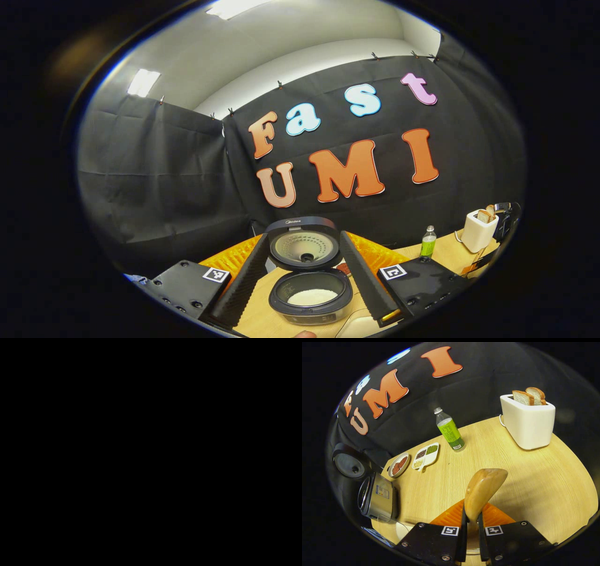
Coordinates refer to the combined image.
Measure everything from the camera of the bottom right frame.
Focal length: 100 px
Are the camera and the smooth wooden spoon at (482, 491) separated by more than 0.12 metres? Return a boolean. false
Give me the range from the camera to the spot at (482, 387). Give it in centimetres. 40.1 centimetres from the camera.
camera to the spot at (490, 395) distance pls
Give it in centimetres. 42.7 centimetres.
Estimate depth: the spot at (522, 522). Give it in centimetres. The camera is 5.1 centimetres from the spot at (522, 522).
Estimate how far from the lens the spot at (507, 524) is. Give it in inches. That's 2.2 inches.
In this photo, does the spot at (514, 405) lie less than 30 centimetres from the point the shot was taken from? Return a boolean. true
